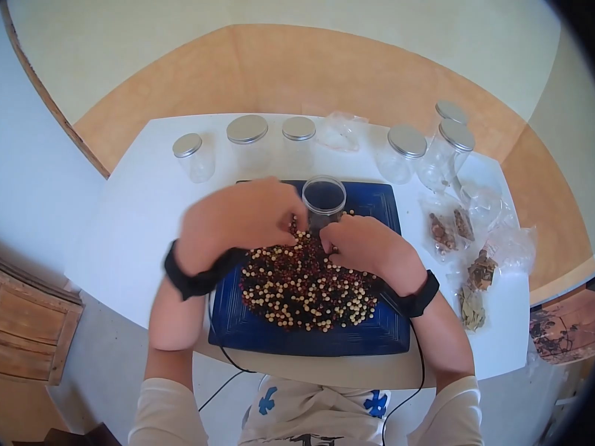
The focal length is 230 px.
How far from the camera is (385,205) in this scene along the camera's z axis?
0.414 m

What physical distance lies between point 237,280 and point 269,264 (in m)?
0.059

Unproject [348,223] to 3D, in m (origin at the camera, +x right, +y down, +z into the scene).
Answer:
(0.067, 0.001, 0.295)

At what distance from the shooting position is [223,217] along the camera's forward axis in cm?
18.8

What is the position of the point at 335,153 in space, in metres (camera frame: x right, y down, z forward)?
(0.089, -0.156, 0.495)

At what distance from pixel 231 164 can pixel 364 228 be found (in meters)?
0.347

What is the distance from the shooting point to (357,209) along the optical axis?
1.397 feet

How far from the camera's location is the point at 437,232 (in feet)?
1.263

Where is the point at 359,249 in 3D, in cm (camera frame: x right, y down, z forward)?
(7.7, 3.3, 27.7)

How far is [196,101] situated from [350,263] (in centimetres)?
133.7

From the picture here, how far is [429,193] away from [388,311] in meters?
0.278

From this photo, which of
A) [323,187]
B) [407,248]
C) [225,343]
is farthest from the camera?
[323,187]

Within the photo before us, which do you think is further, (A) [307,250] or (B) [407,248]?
(A) [307,250]

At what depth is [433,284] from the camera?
24.1cm

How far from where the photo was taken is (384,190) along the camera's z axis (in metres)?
0.428

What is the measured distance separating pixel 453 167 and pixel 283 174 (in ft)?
1.394

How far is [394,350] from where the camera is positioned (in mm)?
290

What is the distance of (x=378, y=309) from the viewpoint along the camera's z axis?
33.1 cm

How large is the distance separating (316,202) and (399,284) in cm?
21.4

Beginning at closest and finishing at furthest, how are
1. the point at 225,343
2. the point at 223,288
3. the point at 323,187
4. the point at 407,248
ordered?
the point at 407,248, the point at 225,343, the point at 223,288, the point at 323,187

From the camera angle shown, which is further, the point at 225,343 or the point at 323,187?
the point at 323,187

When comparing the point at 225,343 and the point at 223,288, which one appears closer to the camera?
the point at 225,343

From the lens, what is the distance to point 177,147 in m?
0.402
